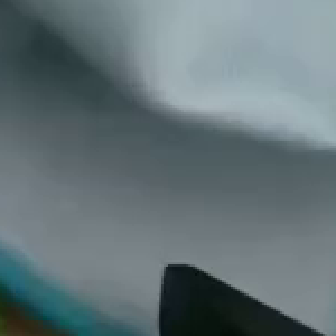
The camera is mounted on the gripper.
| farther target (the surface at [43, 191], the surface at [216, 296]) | surface at [43, 191] |
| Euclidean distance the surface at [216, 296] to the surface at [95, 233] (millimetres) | 38 |
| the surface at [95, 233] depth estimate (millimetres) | 129 |
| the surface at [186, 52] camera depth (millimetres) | 125 |
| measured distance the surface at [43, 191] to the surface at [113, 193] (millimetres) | 13 |
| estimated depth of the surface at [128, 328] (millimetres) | 124 |
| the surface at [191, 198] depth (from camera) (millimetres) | 136 |
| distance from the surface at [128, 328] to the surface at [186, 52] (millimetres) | 47 |
